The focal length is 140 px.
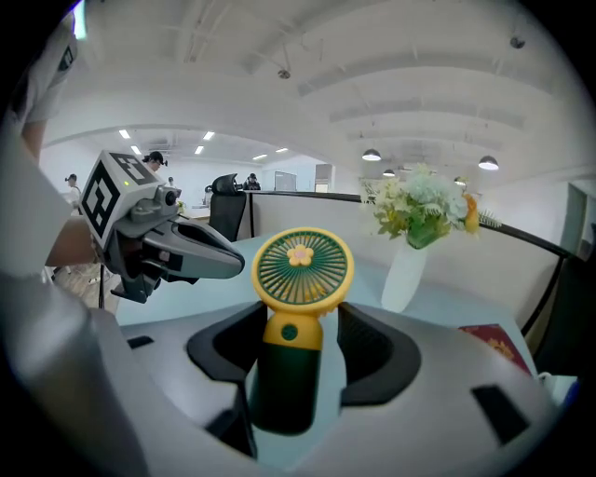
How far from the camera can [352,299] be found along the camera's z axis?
0.346m

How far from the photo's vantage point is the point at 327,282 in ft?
0.336

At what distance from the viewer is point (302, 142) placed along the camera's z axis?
3.507 meters

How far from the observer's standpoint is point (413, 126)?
110.11 inches

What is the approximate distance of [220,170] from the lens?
481.3cm

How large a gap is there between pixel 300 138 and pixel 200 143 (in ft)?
13.044

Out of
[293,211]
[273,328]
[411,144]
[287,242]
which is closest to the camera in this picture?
[273,328]

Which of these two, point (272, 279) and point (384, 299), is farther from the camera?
point (384, 299)

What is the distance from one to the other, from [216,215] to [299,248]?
1.257 meters

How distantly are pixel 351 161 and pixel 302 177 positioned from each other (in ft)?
7.261

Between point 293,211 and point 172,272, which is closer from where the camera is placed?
point 172,272

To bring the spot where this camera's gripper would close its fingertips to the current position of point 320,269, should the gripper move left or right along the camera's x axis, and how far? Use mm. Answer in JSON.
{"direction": "right", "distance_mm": 21}

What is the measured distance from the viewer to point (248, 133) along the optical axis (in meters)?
2.515

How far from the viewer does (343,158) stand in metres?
4.938

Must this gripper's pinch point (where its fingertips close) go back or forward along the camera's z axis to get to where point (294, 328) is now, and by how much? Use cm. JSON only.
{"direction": "back", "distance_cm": 1.8}

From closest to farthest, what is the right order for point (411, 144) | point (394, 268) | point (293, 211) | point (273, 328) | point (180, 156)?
point (273, 328) → point (394, 268) → point (293, 211) → point (411, 144) → point (180, 156)

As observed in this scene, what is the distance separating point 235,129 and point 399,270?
3387 millimetres

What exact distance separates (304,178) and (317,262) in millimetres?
5666

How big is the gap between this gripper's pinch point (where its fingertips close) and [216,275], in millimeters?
86

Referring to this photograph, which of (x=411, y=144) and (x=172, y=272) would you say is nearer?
(x=172, y=272)

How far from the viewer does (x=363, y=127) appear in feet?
11.747

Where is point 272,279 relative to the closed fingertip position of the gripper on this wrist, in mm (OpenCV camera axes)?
(-17, -18, 2)

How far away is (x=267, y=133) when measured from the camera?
9.195ft

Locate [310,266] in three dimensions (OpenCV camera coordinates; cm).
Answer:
(0.6, 2.5, 11.0)

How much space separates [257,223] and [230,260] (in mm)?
1020

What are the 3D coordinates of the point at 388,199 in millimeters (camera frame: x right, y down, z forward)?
(141, -58, 206)

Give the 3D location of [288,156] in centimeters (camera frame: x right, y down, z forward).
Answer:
(-57.7, -319.0, 520.5)
